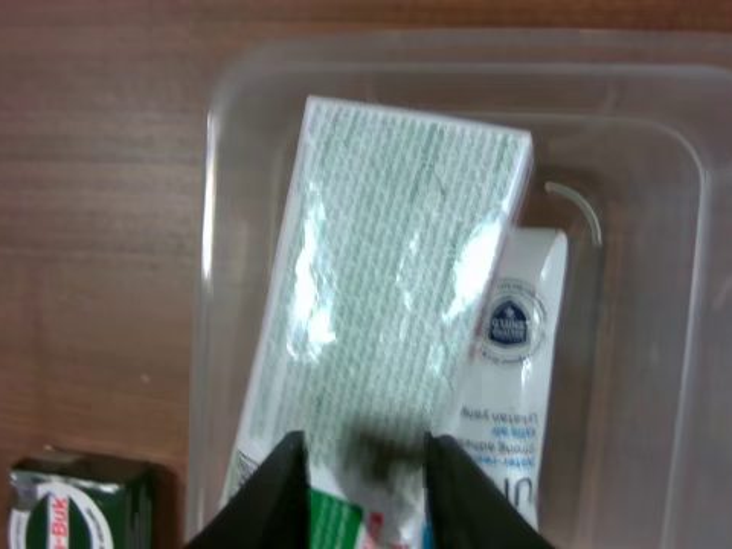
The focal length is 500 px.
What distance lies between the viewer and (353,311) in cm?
11.8

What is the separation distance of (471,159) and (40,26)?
0.838 feet

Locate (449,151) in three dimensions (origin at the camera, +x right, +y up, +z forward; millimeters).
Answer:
(18, 27, 108)

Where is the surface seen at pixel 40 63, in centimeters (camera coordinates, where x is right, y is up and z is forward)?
(-16.4, 10.7, 25.2)

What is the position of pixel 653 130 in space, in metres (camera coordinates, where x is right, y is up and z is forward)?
(0.114, 0.057, 0.192)

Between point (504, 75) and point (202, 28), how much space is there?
0.141 meters

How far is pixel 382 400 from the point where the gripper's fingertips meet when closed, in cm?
2.2

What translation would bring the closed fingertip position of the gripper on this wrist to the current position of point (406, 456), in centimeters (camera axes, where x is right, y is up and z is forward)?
(0.7, -0.8, 2.0)

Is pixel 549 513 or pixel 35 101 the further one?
pixel 35 101

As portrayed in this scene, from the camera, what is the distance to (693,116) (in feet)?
0.617

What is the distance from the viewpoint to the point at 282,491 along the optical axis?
2.69 inches

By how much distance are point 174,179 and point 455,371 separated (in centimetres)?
18.2

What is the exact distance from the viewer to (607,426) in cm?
20.1

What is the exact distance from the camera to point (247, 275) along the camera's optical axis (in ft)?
0.763

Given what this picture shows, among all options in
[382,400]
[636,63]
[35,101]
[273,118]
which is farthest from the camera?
[35,101]

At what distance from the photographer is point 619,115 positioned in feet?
0.636

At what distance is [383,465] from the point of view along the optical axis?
11.6cm

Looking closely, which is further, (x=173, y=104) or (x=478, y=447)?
(x=173, y=104)

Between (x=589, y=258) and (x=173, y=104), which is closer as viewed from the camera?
(x=589, y=258)

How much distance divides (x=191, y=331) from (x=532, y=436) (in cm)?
16.8

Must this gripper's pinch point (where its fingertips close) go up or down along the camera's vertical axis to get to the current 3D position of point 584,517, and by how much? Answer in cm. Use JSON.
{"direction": "down", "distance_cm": 6.8}

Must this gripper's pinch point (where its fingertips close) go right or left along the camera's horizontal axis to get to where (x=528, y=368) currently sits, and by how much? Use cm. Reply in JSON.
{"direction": "right", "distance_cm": 4.2}

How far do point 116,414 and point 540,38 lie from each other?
0.863 feet

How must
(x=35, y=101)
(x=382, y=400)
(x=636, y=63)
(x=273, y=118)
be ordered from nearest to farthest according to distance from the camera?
(x=382, y=400) < (x=636, y=63) < (x=273, y=118) < (x=35, y=101)

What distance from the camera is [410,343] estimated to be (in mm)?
115

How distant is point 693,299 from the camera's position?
7.54 inches

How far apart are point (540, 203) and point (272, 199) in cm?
11.8
